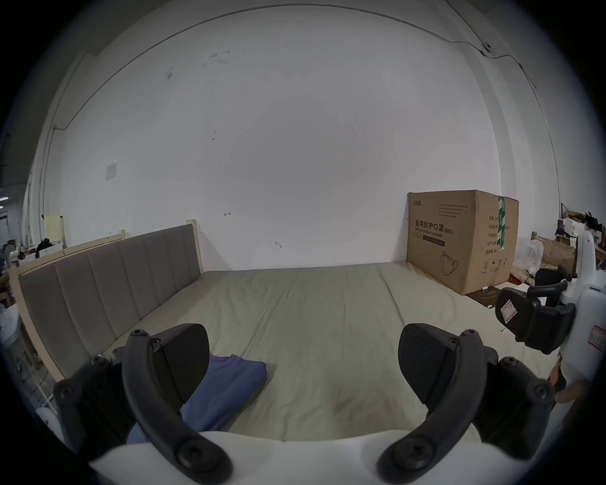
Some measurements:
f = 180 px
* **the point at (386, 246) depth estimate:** 118.8 cm
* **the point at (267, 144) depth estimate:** 103.9 cm
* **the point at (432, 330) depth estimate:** 6.4 cm
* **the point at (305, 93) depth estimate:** 95.6 cm
